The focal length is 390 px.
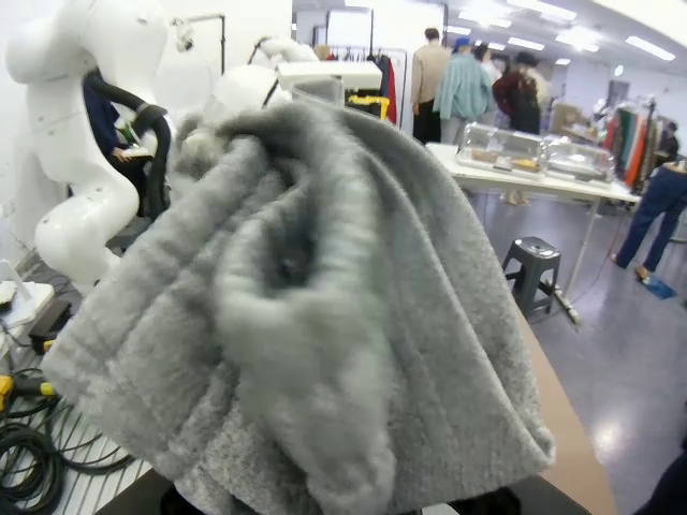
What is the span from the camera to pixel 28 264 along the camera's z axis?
7.406 feet

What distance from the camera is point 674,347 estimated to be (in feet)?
6.079

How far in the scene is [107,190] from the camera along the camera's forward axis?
2.030 ft

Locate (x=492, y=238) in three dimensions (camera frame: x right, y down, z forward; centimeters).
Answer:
(122.5, -22.1, 304.3)

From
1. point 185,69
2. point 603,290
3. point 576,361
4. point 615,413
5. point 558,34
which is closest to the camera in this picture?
point 615,413

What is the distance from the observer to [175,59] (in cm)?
203.3

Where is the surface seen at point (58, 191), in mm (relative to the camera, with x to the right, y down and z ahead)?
(-2403, -623, 2599)

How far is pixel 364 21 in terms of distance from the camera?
406.3 centimetres

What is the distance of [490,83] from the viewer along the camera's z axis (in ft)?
11.224

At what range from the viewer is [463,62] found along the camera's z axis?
3.284m

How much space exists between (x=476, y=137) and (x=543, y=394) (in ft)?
5.092

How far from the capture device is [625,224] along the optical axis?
3.590m

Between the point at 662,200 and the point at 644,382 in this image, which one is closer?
the point at 644,382

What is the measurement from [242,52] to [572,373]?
2829 millimetres

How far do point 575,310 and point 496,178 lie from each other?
1.220 m

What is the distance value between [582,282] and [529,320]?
2.614 feet

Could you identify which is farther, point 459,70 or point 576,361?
point 459,70
